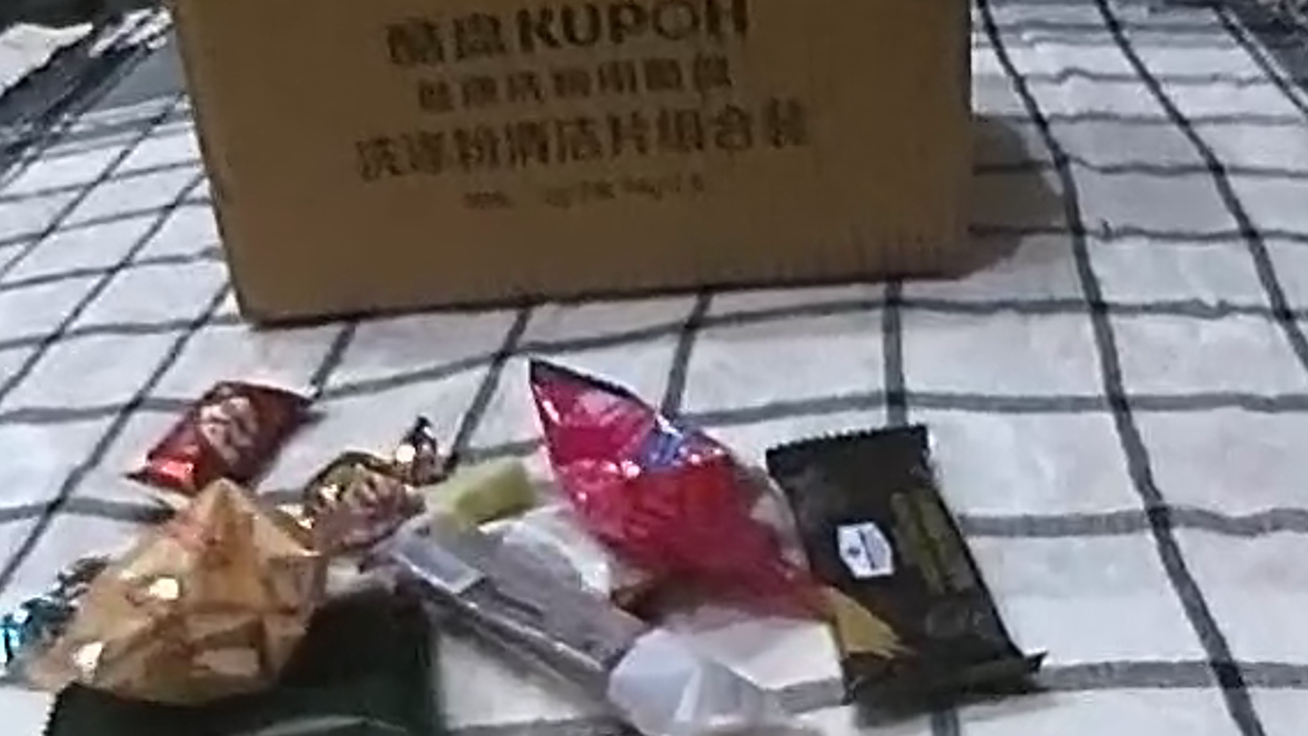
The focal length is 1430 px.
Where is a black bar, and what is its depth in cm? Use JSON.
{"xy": [900, 564], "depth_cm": 31.4}
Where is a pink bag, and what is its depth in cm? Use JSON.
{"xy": [665, 490], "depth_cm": 30.8}
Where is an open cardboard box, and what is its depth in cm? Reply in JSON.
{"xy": [589, 33], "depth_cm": 38.7}
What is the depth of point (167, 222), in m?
0.530
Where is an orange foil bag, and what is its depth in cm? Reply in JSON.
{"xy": [197, 610], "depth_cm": 26.3}
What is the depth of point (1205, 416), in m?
0.370
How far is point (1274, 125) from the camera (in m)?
0.539
